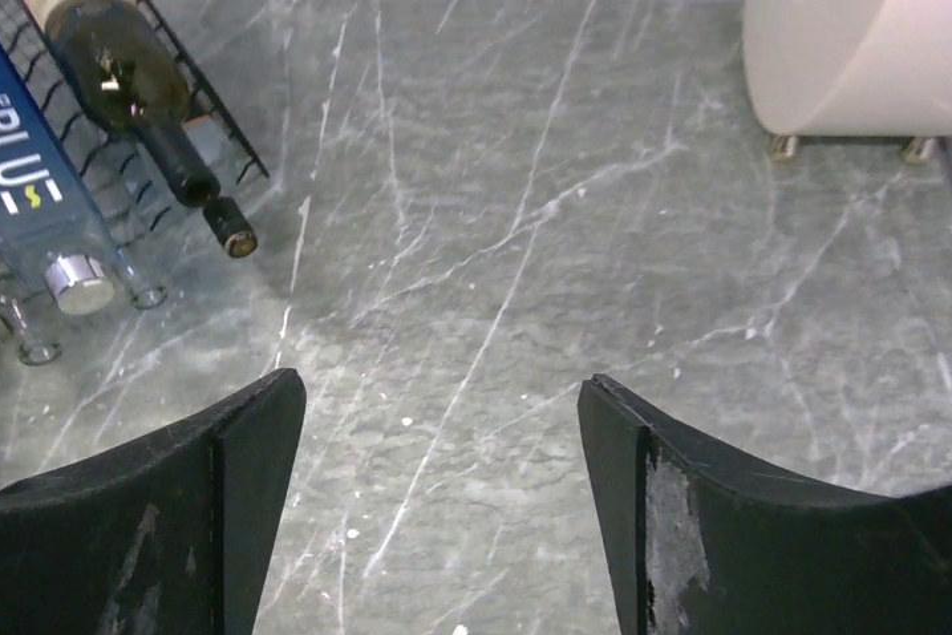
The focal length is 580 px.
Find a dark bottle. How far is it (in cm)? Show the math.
Pixel: (118, 65)
Edge pixels: (89, 116), (177, 67)
Size in the image = sqrt((177 - 89)**2 + (116 - 67)**2) = 101 px
True size ~ 7.2 cm
Distance = focal length * true size / size in the image = 580 * 7.2 / 101 = 41.3 cm
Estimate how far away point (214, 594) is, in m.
0.098
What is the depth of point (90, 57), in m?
0.397
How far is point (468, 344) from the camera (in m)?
0.494
